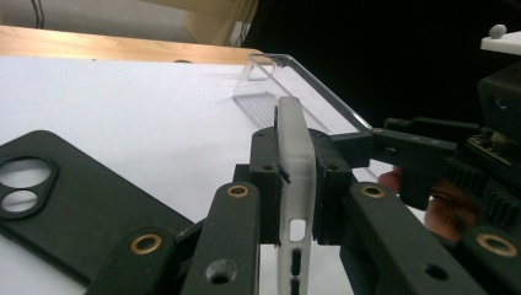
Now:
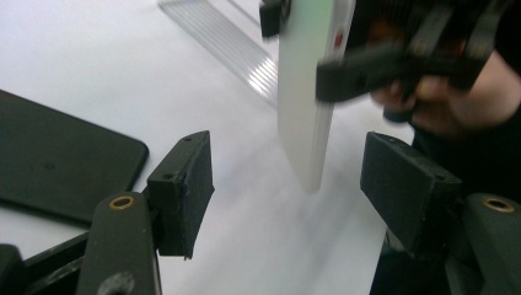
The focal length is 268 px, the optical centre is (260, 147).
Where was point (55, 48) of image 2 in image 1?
[143, 127]
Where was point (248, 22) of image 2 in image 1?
[309, 118]
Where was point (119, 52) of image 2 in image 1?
[192, 134]
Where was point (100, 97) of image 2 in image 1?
[166, 173]
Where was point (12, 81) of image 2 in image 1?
[103, 151]
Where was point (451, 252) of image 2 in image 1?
on the gripper
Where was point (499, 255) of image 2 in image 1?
on the gripper
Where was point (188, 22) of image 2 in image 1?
[255, 114]
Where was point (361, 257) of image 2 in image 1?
out of view
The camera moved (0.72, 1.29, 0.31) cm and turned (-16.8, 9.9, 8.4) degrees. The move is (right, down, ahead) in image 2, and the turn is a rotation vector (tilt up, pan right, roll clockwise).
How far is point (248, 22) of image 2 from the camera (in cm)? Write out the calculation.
Same point in image 1: (309, 118)
Lens distortion: small
Corrected for the turn = (309, 118) rotated by (16.8, -9.9, -8.4) degrees = (253, 31)
Parallax in y = 31 − 22 = 9 px, too small to triangulate
Depth ≈ 43.3 cm
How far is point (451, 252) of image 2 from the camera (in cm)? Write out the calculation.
Same point in image 1: it moves with the camera, so can't triangulate
Depth ≈ 6.9 cm
